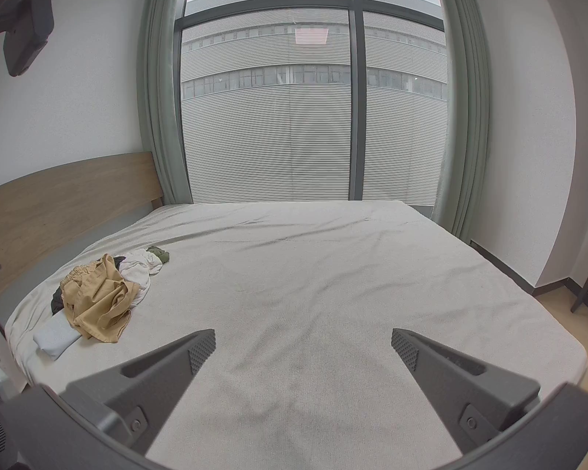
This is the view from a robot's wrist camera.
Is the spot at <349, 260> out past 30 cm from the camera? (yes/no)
yes

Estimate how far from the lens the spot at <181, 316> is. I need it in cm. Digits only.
42.1

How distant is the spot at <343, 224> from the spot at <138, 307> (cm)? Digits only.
89.0

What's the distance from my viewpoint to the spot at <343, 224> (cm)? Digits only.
92.9

